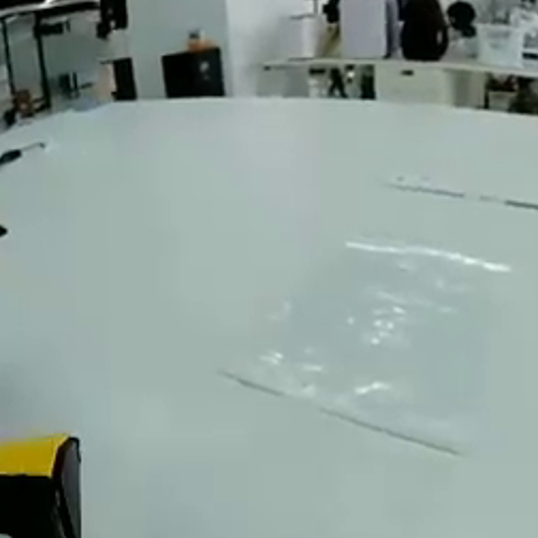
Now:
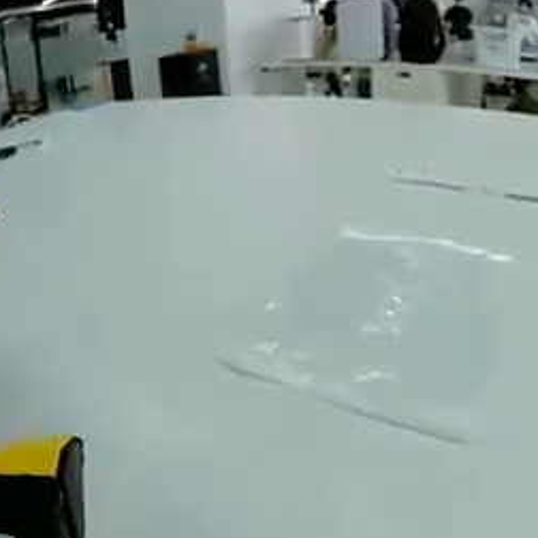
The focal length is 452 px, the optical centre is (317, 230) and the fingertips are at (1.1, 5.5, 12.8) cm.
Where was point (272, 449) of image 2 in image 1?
[275, 458]
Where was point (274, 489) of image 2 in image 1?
[277, 497]
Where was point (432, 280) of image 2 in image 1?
[432, 290]
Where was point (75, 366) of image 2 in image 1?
[81, 376]
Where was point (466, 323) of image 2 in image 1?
[464, 334]
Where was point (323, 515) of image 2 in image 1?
[324, 522]
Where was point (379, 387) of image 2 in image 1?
[380, 398]
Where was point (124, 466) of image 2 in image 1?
[128, 472]
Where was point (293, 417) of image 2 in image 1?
[296, 428]
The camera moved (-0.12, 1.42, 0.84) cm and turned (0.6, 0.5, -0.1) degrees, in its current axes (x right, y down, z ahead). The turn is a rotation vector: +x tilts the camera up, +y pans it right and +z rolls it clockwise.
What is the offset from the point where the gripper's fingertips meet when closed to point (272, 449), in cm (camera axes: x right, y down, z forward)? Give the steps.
Same point in image 1: (275, 458)
Lens distortion: too large to triangulate
Depth by eye ≈ 22.3 cm
Right of the camera ≈ -2.5 cm
Down from the camera ≈ 11.8 cm
Offset = (right, down, depth) - fingertips = (-2.5, 11.8, 22.3) - (1.1, 5.5, 12.8) = (-3.6, 6.3, 9.5) cm
Between the fingers? no
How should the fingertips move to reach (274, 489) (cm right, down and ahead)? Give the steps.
Same point in image 1: (277, 497)
Lens distortion: too large to triangulate
Depth by eye ≈ 19.8 cm
Right of the camera ≈ -2.2 cm
Down from the camera ≈ 12.9 cm
Offset = (right, down, depth) - fingertips = (-2.2, 12.9, 19.8) - (1.1, 5.5, 12.8) = (-3.3, 7.4, 7.0) cm
Between the fingers? no
